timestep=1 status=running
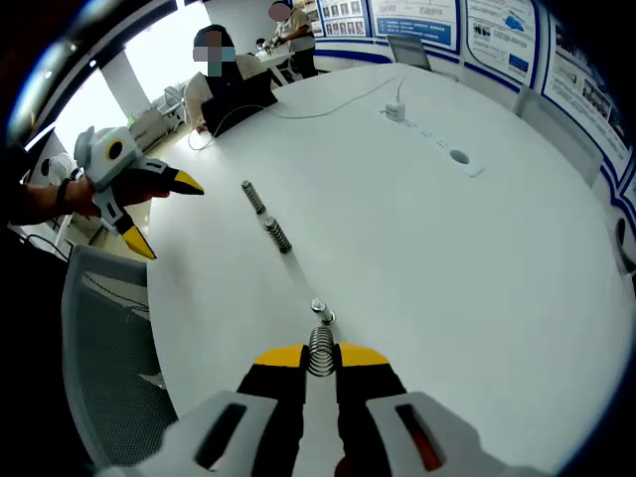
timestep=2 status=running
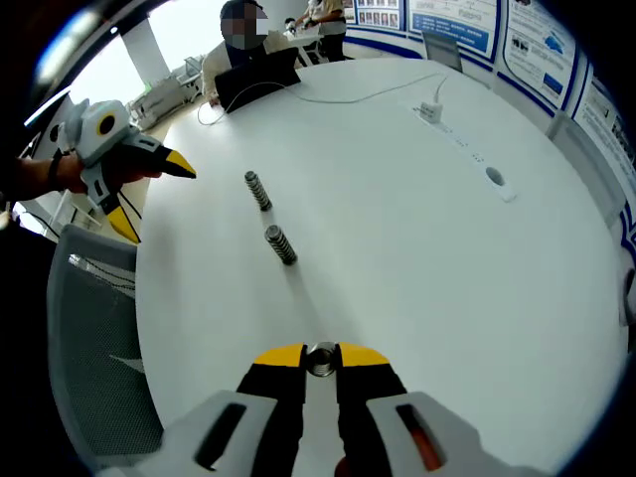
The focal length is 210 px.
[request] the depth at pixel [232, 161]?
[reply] Close to 30.7 cm.
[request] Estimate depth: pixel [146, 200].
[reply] The camera is 30.8 cm from pixel [146, 200].
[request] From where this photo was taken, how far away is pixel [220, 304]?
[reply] Approximately 20.0 cm.
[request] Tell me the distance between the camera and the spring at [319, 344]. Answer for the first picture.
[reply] Roughly 11.4 cm from the viewpoint.
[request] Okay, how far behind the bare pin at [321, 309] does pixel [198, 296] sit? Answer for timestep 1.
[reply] Estimated 8.4 cm.
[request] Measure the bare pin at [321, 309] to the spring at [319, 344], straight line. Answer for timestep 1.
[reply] ~4.1 cm
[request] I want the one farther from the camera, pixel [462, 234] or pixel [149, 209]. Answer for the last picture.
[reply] Pixel [149, 209], I'd say.
